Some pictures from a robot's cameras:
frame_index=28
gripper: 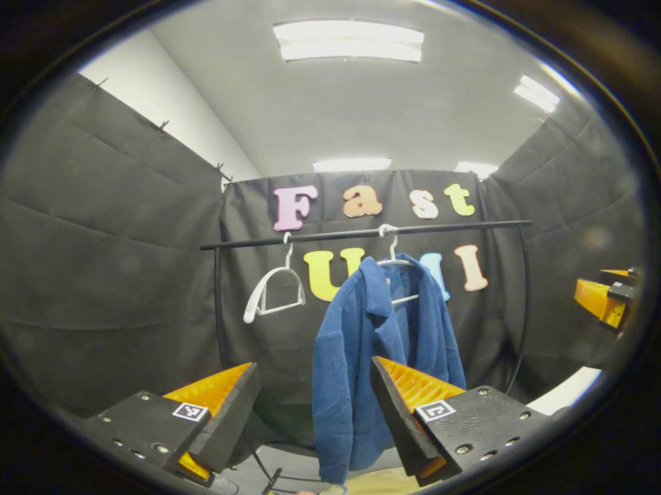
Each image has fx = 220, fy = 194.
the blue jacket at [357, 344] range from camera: 38 centimetres
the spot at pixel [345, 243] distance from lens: 123 centimetres
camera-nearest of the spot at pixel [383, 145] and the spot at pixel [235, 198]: the spot at pixel [235, 198]
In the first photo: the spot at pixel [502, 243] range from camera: 102 centimetres
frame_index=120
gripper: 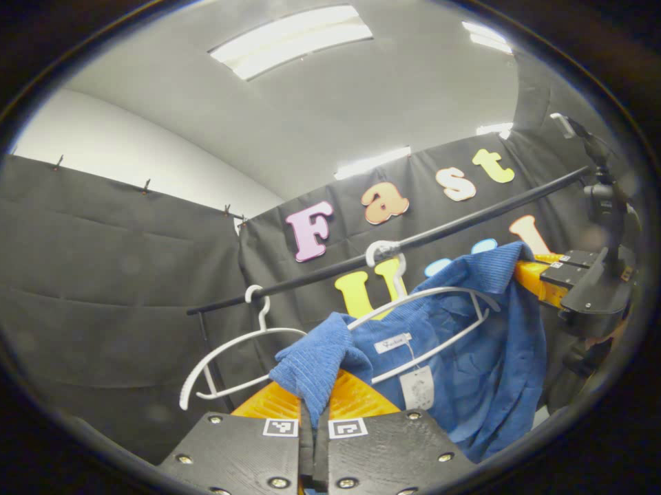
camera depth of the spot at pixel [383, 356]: 25 centimetres
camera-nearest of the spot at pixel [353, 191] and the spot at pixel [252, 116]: the spot at pixel [353, 191]
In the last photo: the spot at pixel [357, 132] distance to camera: 200 centimetres
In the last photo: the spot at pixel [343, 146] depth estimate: 218 centimetres
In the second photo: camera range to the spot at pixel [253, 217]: 147 centimetres
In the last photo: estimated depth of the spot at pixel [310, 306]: 103 centimetres
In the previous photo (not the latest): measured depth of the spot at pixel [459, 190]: 128 centimetres
